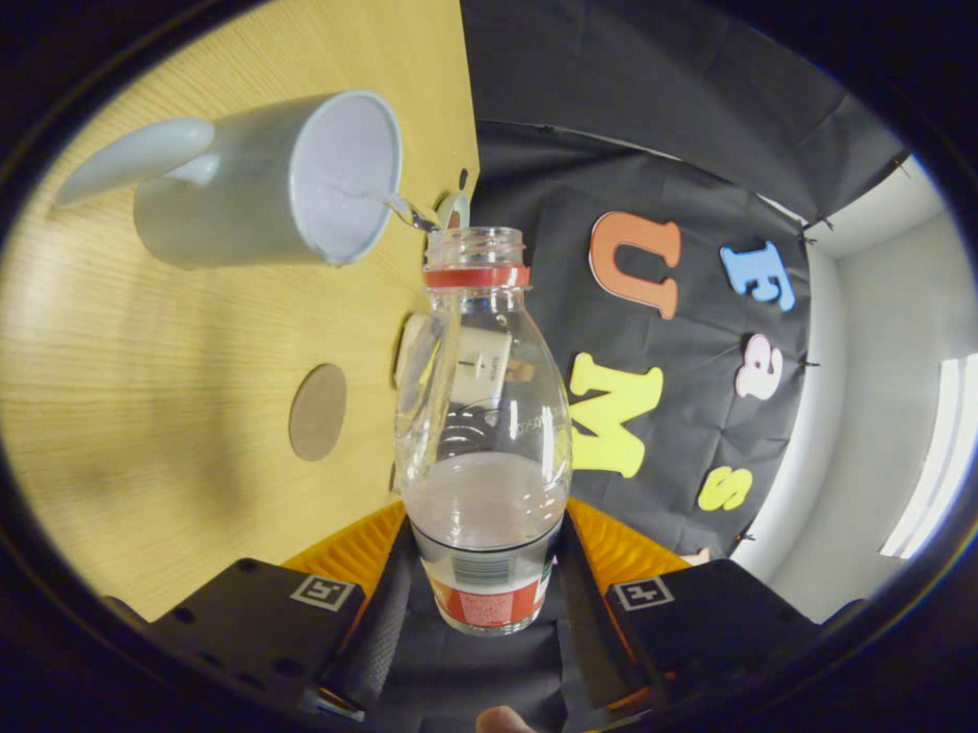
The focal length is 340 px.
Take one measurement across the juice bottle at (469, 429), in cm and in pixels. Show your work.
True size ≈ 5.4 cm
Edges: (395, 428), (570, 432)
Size in pixels = √((570 - 395)² + (432 - 428)²) = 175 px
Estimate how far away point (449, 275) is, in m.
0.09
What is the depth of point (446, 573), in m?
0.10
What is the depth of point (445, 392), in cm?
9.3
